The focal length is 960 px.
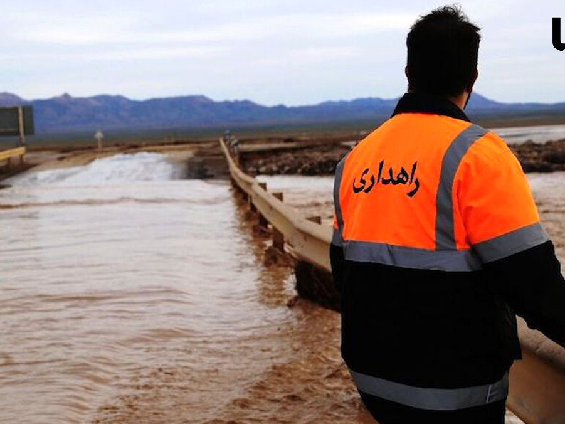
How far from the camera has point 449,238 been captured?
2571mm

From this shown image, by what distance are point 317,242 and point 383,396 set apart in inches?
158

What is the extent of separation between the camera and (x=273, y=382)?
5.51m

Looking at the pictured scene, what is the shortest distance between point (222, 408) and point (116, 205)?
520 inches

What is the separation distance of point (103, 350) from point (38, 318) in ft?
4.11

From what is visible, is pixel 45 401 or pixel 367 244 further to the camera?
pixel 45 401

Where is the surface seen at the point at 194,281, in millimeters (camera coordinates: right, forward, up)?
(-837, 9147, -660)

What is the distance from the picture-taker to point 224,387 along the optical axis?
545 centimetres

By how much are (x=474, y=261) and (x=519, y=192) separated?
0.23 meters

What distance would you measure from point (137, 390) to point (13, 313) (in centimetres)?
259

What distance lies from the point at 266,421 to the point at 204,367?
1.26 m

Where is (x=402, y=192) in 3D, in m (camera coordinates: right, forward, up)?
(0.33, 2.63, 0.05)

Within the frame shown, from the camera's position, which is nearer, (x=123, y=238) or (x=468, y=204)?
(x=468, y=204)

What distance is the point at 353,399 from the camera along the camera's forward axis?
16.6ft

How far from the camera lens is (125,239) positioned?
41.1 ft

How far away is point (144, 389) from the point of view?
550cm

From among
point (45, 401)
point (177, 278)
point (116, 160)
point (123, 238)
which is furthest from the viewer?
point (116, 160)

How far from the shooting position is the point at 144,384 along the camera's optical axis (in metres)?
5.62

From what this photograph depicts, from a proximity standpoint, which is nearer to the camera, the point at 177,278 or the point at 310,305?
the point at 310,305

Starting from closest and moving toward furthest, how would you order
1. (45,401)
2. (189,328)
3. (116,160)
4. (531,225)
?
(531,225) < (45,401) < (189,328) < (116,160)

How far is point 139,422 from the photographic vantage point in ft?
16.1

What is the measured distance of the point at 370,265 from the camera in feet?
8.91

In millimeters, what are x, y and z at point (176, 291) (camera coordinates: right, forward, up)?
(-943, 8538, -711)
